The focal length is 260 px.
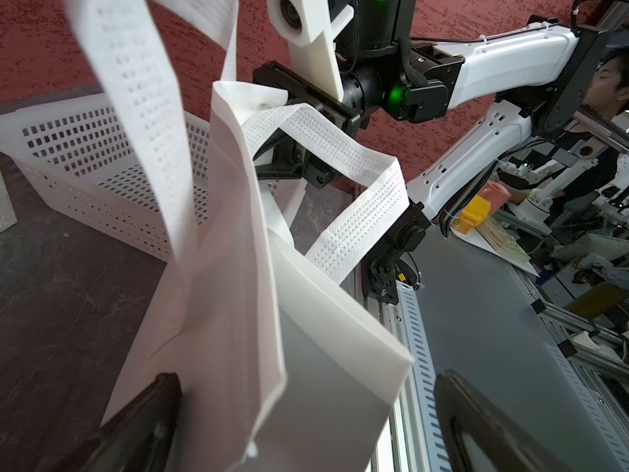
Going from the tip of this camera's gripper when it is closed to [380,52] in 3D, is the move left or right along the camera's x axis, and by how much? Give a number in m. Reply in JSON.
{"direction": "right", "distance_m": 0.062}

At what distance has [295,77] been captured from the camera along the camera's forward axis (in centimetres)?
20.9

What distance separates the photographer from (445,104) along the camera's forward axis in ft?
0.971

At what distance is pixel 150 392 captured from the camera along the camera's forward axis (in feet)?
0.267

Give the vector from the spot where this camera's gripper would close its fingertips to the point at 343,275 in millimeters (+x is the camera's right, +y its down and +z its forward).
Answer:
(18, -30, 49)

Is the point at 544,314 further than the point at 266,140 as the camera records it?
Yes

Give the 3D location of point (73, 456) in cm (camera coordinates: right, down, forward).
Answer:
(-5.7, 4.8, 6.1)

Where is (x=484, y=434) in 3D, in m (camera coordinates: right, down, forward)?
(0.045, 0.049, 0.072)

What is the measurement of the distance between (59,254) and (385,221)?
391 mm

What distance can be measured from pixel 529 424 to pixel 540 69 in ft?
1.587

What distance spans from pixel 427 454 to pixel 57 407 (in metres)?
0.392

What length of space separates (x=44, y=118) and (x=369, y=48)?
40.7 centimetres

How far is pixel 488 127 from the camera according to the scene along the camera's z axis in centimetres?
41.6

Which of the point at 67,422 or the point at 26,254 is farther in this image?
the point at 26,254

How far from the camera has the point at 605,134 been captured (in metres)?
0.648

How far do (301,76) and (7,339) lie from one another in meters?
0.353

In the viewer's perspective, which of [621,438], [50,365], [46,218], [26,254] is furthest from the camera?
[621,438]

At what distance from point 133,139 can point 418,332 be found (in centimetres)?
49.7

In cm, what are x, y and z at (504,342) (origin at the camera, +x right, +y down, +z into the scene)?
(38.3, 20.1, 54.8)

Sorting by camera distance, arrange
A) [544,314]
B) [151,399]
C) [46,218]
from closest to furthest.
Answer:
1. [151,399]
2. [46,218]
3. [544,314]

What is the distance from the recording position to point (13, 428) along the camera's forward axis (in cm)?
20.8

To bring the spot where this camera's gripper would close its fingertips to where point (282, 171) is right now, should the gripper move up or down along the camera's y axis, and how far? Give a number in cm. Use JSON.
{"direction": "up", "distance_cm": 10.1}

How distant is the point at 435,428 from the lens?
35.5 centimetres

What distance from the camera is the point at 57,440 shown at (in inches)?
8.40

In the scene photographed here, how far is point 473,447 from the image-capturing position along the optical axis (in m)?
0.080

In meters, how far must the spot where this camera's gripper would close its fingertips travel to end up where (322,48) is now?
0.184

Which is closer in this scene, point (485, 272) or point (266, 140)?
point (266, 140)
